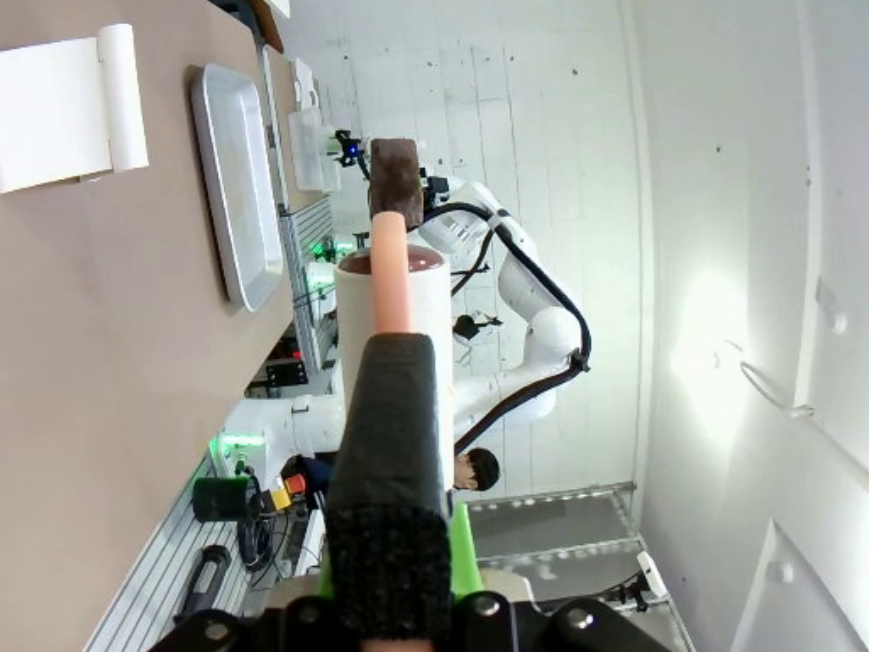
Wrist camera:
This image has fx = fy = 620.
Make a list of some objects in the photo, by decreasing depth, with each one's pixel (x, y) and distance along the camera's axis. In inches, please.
1. clear plastic container: [305, 126], 89.6 in
2. metal tray: [231, 132], 36.6 in
3. white paper roll: [116, 41], 14.8 in

